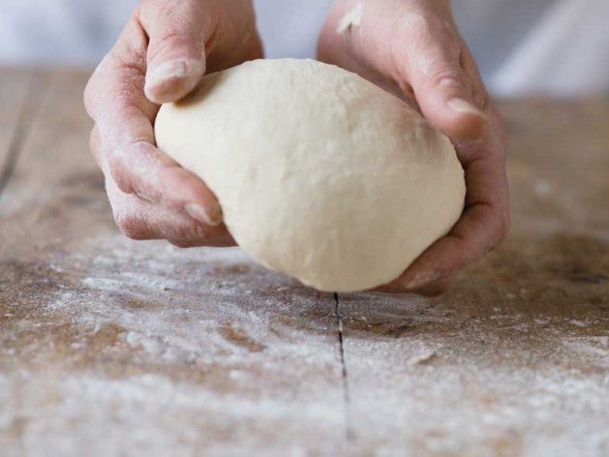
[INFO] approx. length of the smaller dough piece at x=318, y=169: 16.0 cm
